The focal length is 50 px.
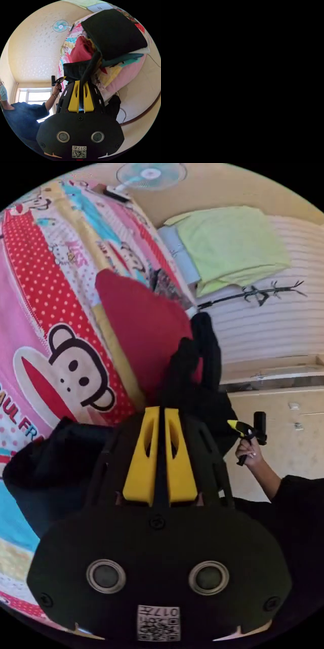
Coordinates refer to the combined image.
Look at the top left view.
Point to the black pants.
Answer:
(75, 70)

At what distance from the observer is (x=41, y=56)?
1007 millimetres

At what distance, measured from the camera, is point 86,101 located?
7.0cm

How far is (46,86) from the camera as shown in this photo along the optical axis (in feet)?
6.00

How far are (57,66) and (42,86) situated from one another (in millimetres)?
1196

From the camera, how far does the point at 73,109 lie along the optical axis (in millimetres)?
60

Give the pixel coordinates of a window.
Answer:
[35, 95]

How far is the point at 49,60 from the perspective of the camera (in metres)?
1.25

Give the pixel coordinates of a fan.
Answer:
[59, 25]

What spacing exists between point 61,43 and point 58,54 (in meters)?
0.35

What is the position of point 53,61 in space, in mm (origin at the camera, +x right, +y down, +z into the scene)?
(-883, -703, 1317)

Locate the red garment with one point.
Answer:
[80, 50]

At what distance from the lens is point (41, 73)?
4.885 feet

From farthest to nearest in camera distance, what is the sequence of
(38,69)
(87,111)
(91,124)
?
(38,69) → (87,111) → (91,124)

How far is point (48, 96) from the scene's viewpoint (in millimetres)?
1769

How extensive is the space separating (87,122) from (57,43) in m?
1.50

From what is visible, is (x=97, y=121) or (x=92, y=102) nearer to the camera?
(x=97, y=121)

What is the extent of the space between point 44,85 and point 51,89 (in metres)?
0.35

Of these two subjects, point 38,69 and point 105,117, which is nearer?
point 105,117

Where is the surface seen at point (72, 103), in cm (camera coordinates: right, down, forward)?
(-1.3, 3.2, 6.7)

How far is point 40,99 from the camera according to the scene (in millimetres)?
1511
